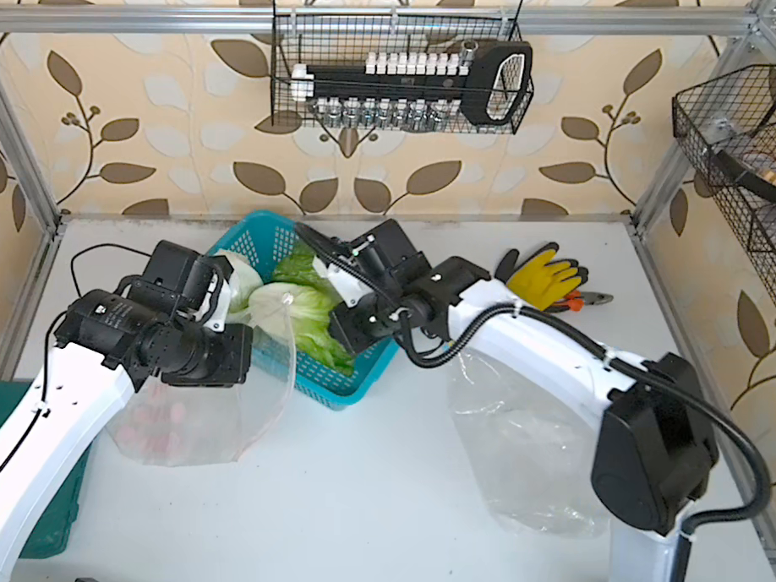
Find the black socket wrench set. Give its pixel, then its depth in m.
(483, 84), 0.855 m
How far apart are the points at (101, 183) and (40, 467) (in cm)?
86.2
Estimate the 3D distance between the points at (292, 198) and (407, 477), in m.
0.586
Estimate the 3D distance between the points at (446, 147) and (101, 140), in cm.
63.1
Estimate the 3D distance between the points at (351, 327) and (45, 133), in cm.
71.1
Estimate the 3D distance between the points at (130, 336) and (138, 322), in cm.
1.4
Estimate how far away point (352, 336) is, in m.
0.779
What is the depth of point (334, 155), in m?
1.149
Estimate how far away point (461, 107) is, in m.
0.883
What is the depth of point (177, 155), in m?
1.152
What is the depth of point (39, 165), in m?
1.182
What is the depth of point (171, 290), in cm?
57.0
